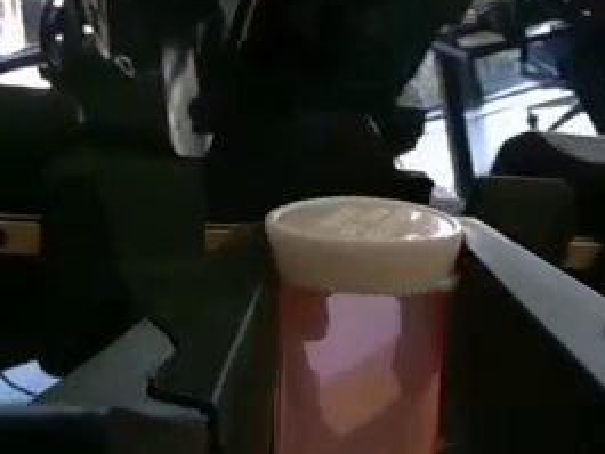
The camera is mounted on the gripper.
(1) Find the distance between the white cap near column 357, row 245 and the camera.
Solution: About 9.2cm from the camera.
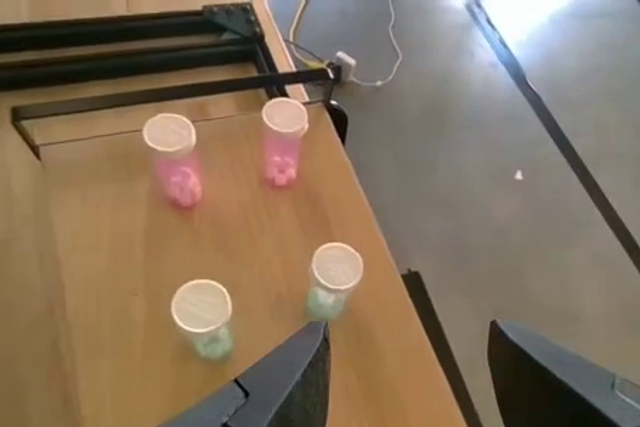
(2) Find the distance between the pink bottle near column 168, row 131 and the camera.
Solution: About 25.0cm from the camera.
